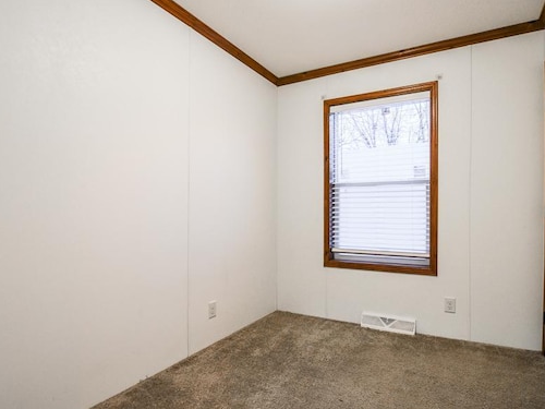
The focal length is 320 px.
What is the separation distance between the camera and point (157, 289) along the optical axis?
2.19 metres

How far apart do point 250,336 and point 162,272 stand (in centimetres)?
105

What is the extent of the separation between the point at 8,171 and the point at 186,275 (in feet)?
4.19

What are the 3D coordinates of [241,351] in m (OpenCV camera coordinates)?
(-0.24, 1.13, 2.53)

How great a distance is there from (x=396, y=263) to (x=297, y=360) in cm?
129

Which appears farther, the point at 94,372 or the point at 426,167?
the point at 426,167

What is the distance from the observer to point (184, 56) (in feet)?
7.89

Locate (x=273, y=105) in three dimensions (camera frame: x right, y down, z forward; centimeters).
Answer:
(1, -109, 352)

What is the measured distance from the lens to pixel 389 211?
118 inches

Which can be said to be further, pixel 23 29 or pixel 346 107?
pixel 346 107

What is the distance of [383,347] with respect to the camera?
256cm

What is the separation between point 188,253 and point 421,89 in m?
2.41

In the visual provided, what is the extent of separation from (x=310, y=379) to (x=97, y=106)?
2.10m

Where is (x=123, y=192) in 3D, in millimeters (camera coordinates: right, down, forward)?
(-894, -74, 1979)

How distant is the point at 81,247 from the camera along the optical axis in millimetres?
1766

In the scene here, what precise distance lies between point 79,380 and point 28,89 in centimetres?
148

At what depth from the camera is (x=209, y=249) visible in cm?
264

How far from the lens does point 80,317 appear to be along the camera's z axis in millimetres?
1764

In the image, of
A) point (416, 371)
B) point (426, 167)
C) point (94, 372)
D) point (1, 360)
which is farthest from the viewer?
point (426, 167)

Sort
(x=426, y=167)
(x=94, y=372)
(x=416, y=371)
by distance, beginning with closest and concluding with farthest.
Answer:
(x=94, y=372)
(x=416, y=371)
(x=426, y=167)

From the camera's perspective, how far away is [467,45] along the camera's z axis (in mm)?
2618

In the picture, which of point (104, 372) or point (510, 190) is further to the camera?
point (510, 190)

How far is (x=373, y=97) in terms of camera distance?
119 inches
